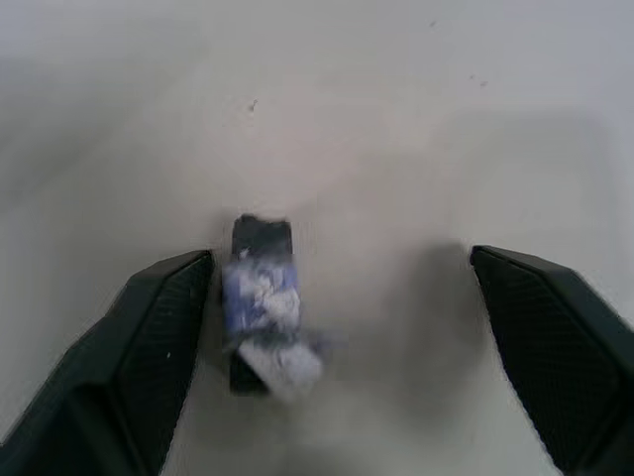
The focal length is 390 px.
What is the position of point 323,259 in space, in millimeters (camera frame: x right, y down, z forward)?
(3, 5, 101)

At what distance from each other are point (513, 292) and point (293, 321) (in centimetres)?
4.6

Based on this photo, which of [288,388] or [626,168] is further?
[626,168]

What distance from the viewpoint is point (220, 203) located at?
10.1cm

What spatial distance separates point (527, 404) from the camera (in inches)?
3.05

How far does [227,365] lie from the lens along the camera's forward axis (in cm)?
9.3

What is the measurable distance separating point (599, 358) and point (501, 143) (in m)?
0.070

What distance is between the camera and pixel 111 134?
0.102 m

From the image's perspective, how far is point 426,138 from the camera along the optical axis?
11.0 cm

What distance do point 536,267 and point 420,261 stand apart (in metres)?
0.031

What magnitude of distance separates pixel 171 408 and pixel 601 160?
0.427ft

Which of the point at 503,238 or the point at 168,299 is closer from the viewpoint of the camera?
the point at 168,299

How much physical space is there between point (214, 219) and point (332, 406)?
54 millimetres

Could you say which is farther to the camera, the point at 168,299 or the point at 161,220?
the point at 161,220

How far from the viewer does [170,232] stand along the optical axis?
99 millimetres

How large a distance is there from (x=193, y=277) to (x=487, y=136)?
0.292 ft

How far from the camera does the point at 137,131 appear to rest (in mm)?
103

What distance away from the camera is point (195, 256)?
8.8 centimetres

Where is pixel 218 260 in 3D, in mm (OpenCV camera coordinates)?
(-23, 6, 99)

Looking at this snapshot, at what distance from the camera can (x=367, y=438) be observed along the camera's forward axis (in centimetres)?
9.1

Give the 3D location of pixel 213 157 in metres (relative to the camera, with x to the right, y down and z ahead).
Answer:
(-0.026, -0.021, 0.104)
